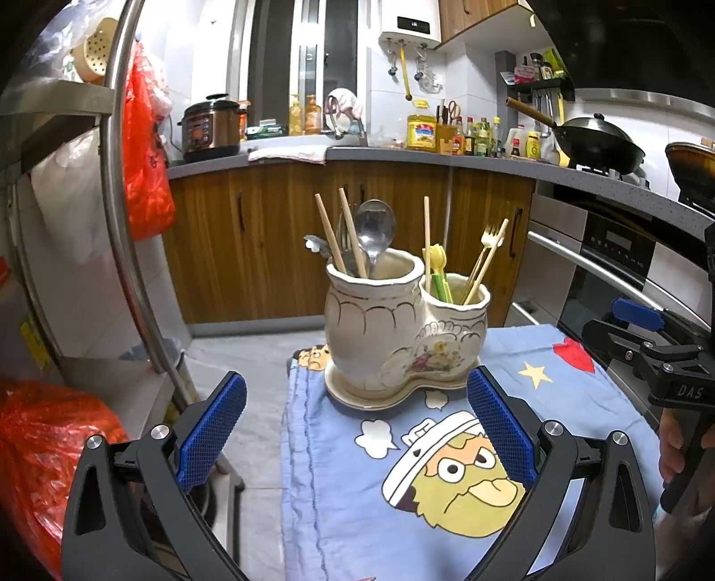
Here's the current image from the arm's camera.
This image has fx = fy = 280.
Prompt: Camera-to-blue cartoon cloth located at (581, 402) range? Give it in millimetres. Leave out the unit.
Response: 247

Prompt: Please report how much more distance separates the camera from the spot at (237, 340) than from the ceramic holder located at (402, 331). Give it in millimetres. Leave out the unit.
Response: 964

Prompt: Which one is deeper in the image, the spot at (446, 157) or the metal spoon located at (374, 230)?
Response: spot at (446, 157)

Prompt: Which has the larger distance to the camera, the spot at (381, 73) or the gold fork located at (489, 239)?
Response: spot at (381, 73)

